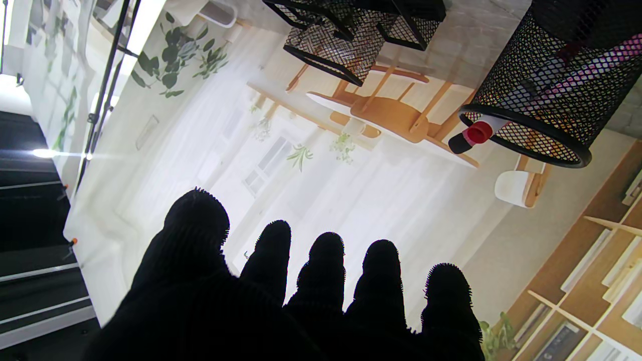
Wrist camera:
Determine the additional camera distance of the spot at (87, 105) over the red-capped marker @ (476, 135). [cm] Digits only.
112.4

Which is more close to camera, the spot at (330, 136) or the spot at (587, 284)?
spot at (587, 284)

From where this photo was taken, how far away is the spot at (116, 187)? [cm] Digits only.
104.2

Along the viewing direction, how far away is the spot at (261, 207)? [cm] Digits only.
61.2

